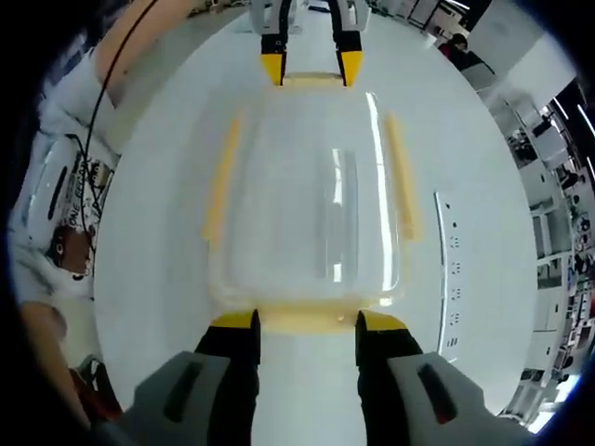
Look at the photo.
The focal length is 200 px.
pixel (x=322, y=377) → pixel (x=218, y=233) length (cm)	20.6
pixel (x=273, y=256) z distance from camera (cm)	19.2
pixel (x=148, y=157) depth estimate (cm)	22.0
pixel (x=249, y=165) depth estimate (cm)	22.2
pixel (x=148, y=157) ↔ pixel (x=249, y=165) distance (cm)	18.5
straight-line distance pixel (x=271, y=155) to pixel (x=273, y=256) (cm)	12.2
